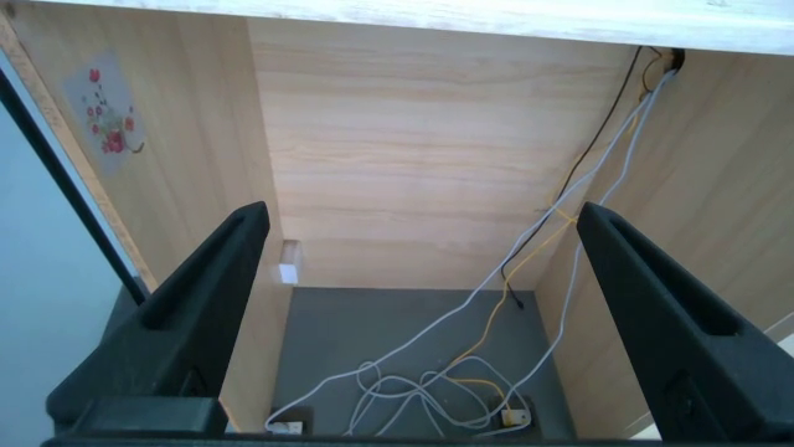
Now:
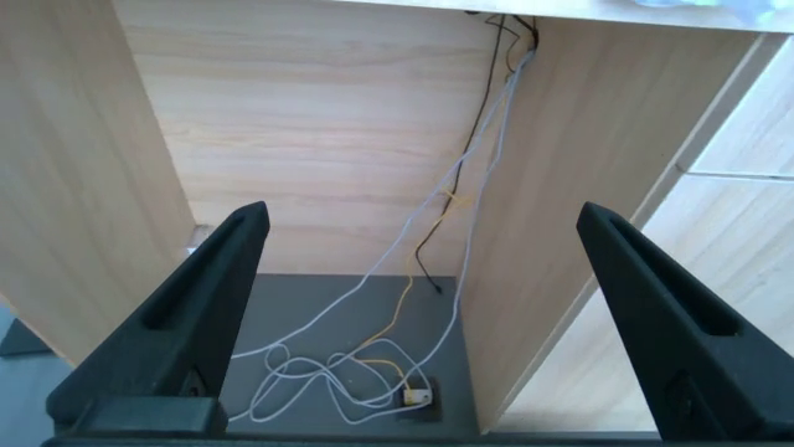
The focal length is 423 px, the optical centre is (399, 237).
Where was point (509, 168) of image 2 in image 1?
[632, 187]
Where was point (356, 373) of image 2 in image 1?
[451, 392]
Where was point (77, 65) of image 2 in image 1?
[226, 86]
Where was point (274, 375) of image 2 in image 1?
[369, 394]
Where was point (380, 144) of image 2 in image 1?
[489, 161]
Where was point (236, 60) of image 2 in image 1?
[361, 77]
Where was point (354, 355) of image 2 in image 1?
[446, 374]
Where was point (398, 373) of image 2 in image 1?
[499, 393]
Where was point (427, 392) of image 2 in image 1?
[525, 413]
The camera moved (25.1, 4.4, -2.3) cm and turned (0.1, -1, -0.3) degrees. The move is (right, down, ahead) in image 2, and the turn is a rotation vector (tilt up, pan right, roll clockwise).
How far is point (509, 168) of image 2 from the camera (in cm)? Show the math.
In image 1: (632, 187)
Lens distortion: small
Without the rotation = (632, 187) rotated by (-0.1, 1, 0.3) degrees = (642, 189)
Parallax in x = 642 - 509 = 133 px
Pixels from centre = 642 - 399 = 243 px
Depth = (focal length · move right - pixels from centre · move ahead) / parallax = (423 · 25.1 - 243 · (-2.3)) / 133 = (10617.3 - (-558.9)) / 133 = 11176.2 / 133 = 84.0 cm
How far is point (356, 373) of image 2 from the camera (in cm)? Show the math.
In image 1: (451, 392)
Lens distortion: small
Without the rotation = (451, 392) rotated by (-0.1, 1, 0.3) degrees = (458, 393)
Parallax in x = 458 - 356 = 102 px
Pixels from centre = 458 - 399 = 59 px
Depth = (focal length · move right - pixels from centre · move ahead) / parallax = (423 · 25.1 - 59 · (-2.3)) / 102 = (10617.3 - (-135.7)) / 102 = 10753 / 102 = 105.4 cm
